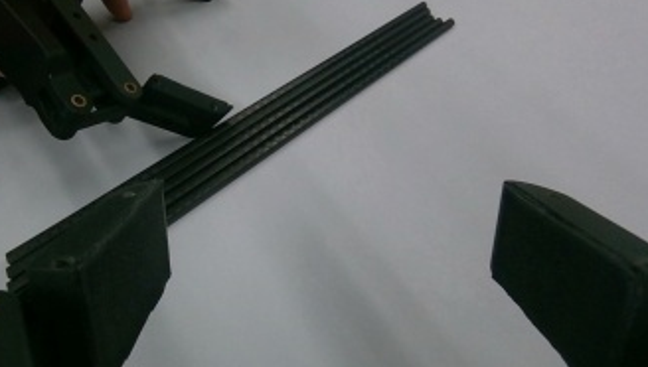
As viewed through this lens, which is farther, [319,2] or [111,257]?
[319,2]

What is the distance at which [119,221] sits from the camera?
74 mm

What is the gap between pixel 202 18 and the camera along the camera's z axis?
0.238 metres

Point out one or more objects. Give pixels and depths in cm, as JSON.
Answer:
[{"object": "bar", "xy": [293, 107], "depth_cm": 20.5}]

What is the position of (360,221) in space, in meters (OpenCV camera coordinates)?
(0.015, 0.016, 0.181)

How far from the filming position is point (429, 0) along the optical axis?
238mm

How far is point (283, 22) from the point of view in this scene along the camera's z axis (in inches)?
9.23

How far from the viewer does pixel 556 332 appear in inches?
3.22

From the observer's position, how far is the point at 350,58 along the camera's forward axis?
0.218m

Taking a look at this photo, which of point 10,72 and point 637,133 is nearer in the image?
point 10,72

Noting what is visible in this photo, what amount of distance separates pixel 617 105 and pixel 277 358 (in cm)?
18.8

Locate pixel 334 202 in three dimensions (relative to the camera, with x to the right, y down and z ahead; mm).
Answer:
(4, 8, 185)

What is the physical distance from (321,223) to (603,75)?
154 mm

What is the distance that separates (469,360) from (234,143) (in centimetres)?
13.0

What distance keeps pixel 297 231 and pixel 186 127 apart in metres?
0.067

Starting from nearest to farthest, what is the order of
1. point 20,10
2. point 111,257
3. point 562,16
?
1. point 111,257
2. point 20,10
3. point 562,16

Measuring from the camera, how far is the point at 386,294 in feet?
0.550

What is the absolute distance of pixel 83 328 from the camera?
6.3cm
